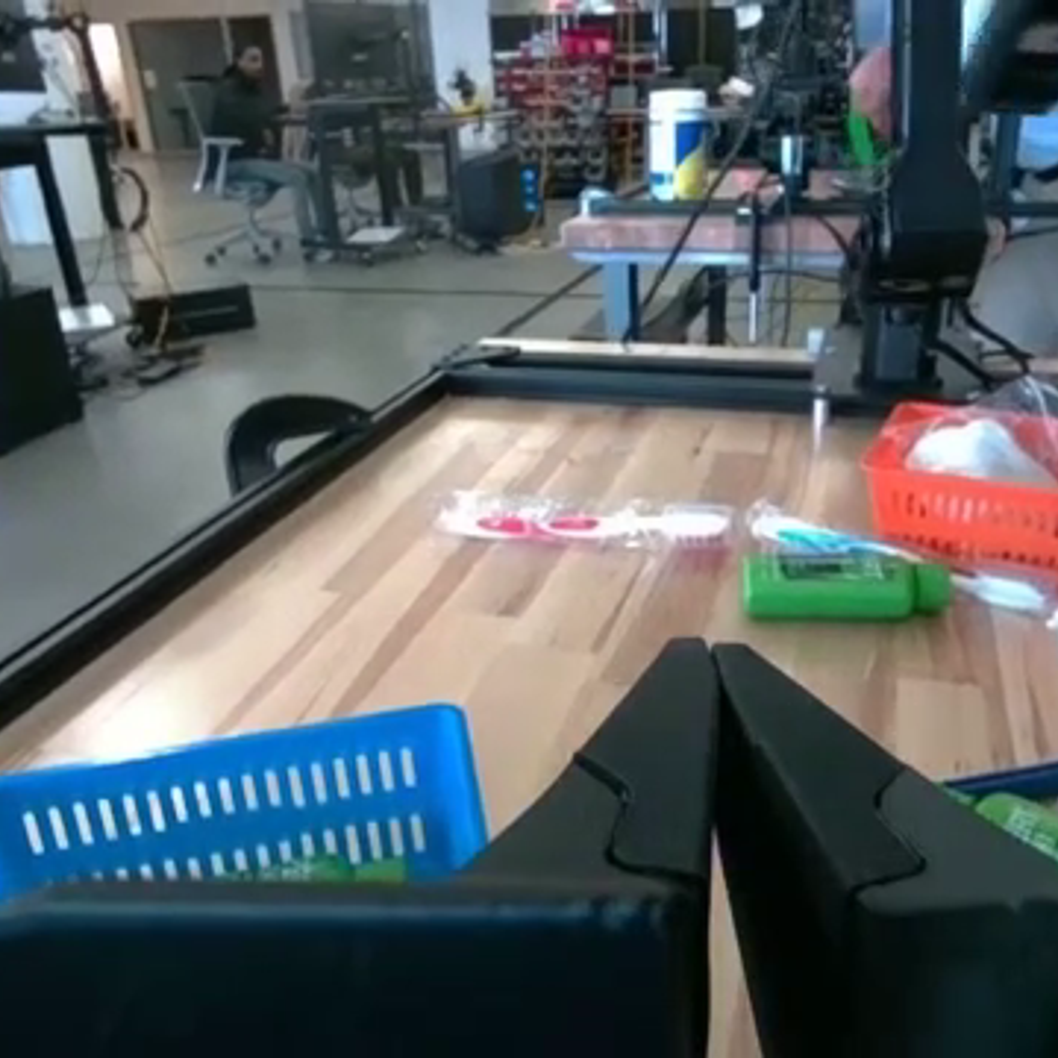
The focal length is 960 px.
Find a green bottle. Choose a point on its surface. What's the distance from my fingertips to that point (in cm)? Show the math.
Where the fingertips would meet: at (708, 703), depth ≈ 11.0 cm
Green bottle: at (800, 586), depth ≈ 45.8 cm
Ahead = object depth - fingertip depth = 45.8 - 11.0 = 34.8 cm
Right of the fingertips ≈ 7.7 cm
Down from the fingertips ≈ 0.5 cm
Straight-line distance = sqrt(ahead^2 + right^2 + down^2) = sqrt(34.8^2 + 7.7^2 + 0.5^2) = 35.6 cm
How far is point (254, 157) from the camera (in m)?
4.719
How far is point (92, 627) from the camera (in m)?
0.454
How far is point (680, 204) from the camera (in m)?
1.836
